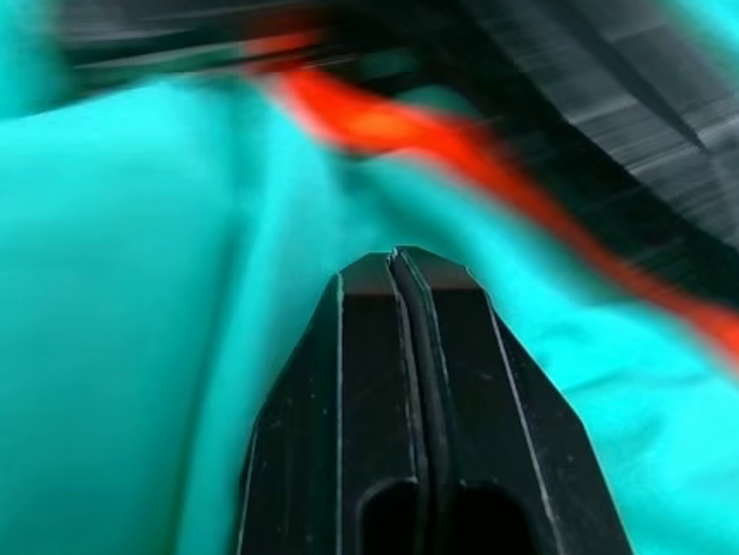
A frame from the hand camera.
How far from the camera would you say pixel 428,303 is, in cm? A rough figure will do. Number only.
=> 7
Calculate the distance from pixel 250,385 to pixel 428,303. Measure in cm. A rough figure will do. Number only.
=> 2
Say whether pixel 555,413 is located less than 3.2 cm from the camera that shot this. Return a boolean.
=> false
